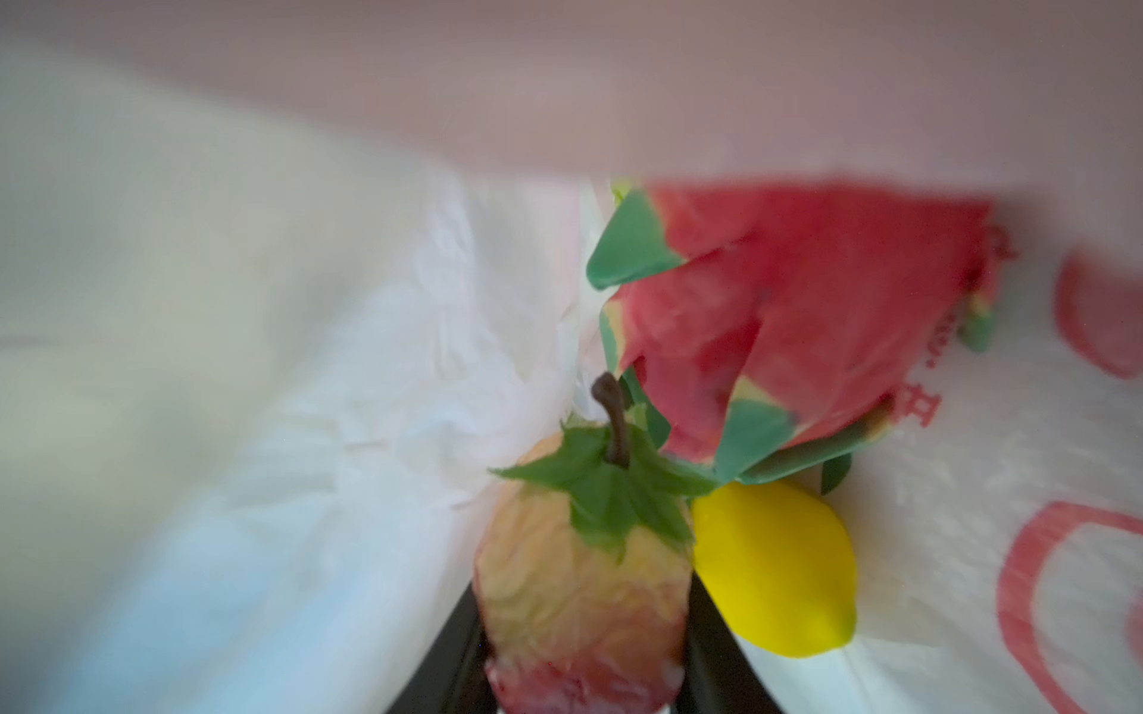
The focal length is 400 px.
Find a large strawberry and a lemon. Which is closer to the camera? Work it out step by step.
Large strawberry: pixel (581, 583), depth ≈ 6.5 cm
Lemon: pixel (775, 566), depth ≈ 13.6 cm
Compare the depths: 6.5 < 13.6
Closer to the camera: large strawberry
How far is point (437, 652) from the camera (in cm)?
6.7
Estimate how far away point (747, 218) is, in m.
0.099
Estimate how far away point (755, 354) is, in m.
0.101
